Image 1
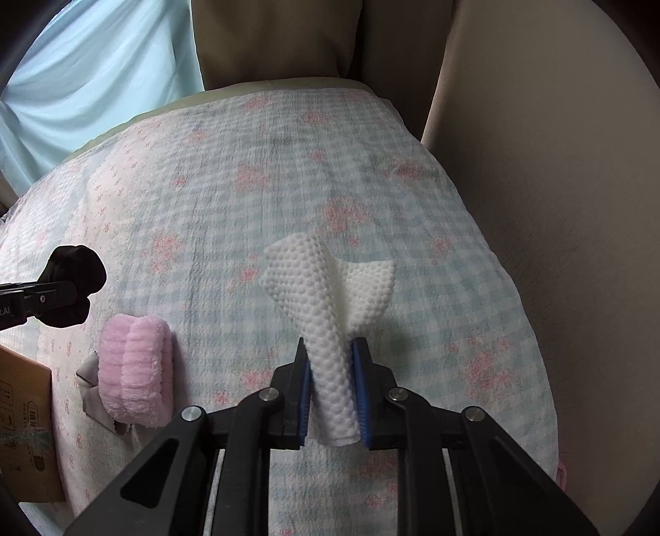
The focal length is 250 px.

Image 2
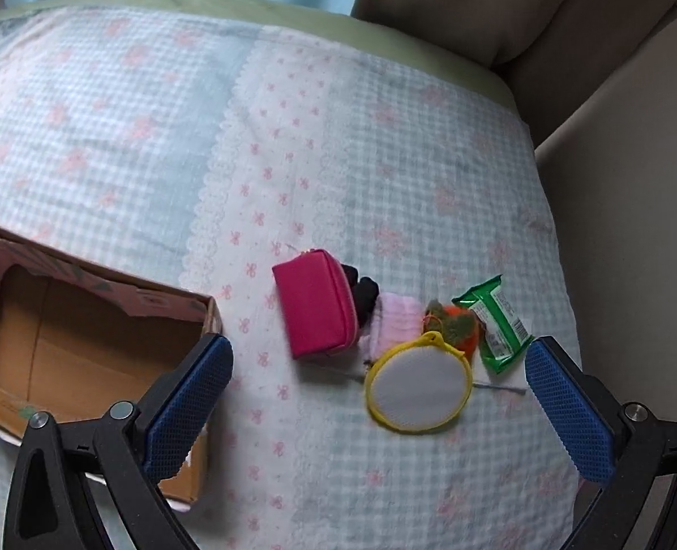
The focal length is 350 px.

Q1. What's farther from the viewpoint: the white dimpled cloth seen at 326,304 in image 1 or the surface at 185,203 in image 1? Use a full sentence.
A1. Comparing how far the white dimpled cloth seen at 326,304 in image 1 and the surface at 185,203 in image 1 are from the camera, the farther is the surface at 185,203 in image 1.

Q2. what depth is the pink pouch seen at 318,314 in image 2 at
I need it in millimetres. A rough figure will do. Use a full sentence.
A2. From the look of it, the pink pouch seen at 318,314 in image 2 is 325 mm from the camera.

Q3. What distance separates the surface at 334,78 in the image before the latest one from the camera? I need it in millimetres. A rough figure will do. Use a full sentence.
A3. The depth at the surface at 334,78 in the image before the latest one is 428 mm.

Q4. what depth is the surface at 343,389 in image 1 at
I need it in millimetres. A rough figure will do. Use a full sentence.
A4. The surface at 343,389 in image 1 is at a depth of 94 mm.

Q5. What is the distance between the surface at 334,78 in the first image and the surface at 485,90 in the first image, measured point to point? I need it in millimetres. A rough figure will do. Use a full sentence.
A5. The Euclidean distance from the surface at 334,78 in the first image to the surface at 485,90 in the first image measures 320 mm.

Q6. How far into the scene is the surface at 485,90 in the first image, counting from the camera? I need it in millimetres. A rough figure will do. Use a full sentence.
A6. In camera coordinates, the surface at 485,90 in the first image has a depth of 291 mm.

